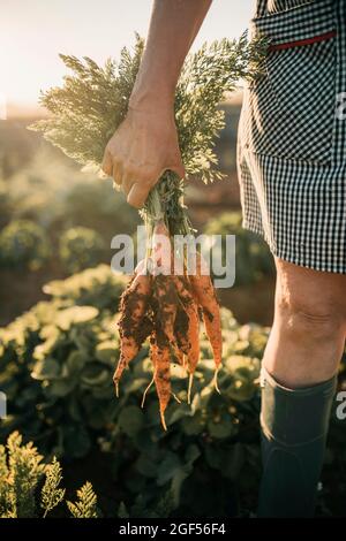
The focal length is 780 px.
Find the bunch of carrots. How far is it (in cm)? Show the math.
Pixel: (165, 206)
Opposite edges: (137, 37), (165, 427)
Apparent size = √((165 − 137)² + (427 − 37)²) = 391 px
Real size ≈ 48.7 cm
Depth = focal length × real size / apparent size = 780 × 48.7 / 391 = 97.2 cm
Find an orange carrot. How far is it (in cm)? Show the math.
Pixel: (209, 310)
Opposite edges: (197, 252), (218, 389)
Apparent size = √((218 − 197)² + (389 − 252)²) = 139 px
Real size ≈ 18.4 cm
Depth = focal length × real size / apparent size = 780 × 18.4 / 139 = 103.3 cm
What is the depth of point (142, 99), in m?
0.89
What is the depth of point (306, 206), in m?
0.88
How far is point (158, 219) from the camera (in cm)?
94.1
